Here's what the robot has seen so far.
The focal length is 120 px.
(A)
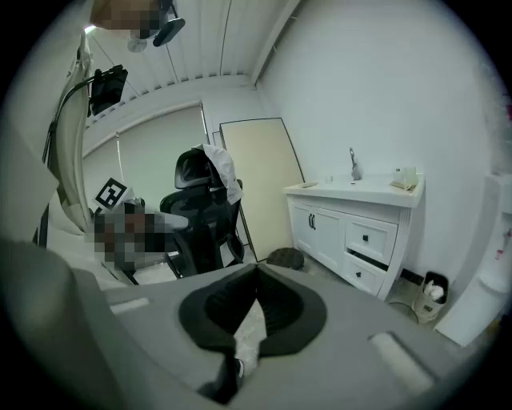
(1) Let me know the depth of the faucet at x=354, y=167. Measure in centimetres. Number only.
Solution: 75.0
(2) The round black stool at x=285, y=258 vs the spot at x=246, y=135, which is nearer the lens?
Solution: round black stool at x=285, y=258
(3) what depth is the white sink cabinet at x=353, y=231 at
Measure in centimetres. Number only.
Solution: 56.3
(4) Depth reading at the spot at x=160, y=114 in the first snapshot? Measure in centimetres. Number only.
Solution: 156.2
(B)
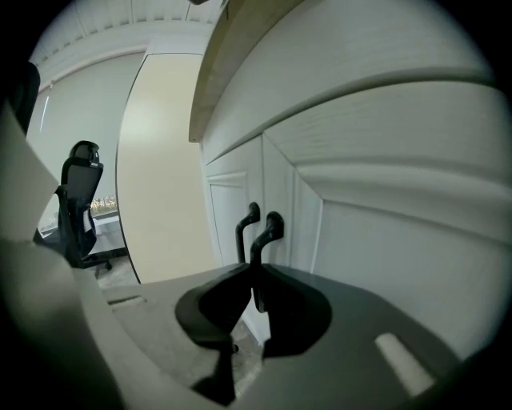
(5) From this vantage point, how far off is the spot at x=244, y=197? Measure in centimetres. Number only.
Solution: 13.6
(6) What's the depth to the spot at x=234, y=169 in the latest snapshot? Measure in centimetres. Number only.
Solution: 14.5
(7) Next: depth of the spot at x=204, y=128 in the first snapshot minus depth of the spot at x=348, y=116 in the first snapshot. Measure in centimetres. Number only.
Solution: 110.8
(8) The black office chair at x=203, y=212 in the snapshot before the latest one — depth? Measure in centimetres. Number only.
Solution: 64.2
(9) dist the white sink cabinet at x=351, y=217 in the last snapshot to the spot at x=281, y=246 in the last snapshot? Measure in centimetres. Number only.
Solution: 6.8
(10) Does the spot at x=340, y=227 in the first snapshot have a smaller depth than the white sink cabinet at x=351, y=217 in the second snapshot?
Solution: No.
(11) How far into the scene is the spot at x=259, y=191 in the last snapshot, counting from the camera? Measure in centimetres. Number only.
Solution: 11.4
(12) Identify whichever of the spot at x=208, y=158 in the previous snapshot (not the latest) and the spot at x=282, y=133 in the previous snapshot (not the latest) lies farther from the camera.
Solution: spot at x=282, y=133 in the previous snapshot (not the latest)
